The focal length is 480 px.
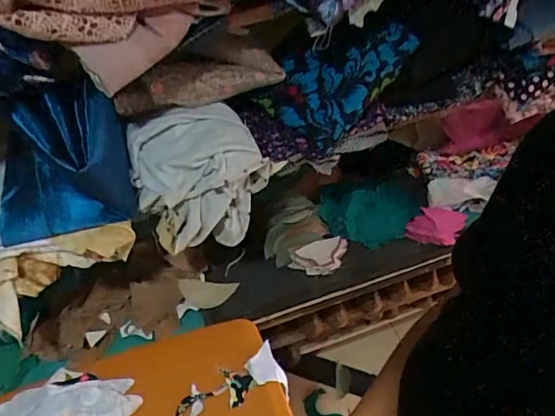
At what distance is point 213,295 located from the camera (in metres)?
0.88

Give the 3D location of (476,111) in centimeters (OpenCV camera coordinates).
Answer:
(50.6, -24.6, 121.9)

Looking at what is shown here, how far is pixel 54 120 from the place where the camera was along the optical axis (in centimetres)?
59.2

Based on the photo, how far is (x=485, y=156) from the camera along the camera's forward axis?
1.05 metres

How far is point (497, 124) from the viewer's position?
3.693 ft

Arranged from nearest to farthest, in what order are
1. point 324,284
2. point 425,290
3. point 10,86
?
point 10,86 < point 324,284 < point 425,290

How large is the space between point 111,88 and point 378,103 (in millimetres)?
395

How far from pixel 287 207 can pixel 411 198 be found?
26.8 centimetres

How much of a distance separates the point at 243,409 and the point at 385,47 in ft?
1.81

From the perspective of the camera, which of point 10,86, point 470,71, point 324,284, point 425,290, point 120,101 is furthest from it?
point 425,290

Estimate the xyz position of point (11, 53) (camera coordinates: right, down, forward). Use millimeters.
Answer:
(-298, -173, 537)

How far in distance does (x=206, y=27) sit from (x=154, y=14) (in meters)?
0.07

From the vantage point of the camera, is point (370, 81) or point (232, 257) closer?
point (370, 81)

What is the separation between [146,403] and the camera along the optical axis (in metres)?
0.66

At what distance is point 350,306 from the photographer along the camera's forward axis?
1.05 meters

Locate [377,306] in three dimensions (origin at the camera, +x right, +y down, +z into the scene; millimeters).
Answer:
(229, 224, 1093)

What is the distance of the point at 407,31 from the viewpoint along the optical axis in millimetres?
709

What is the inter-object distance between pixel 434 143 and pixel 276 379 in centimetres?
80.8

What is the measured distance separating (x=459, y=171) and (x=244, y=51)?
50.0 centimetres

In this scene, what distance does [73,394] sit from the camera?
0.66 m

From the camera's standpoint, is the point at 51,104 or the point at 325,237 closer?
the point at 51,104

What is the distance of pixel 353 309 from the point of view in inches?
41.84

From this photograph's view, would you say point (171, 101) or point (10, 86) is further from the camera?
point (171, 101)
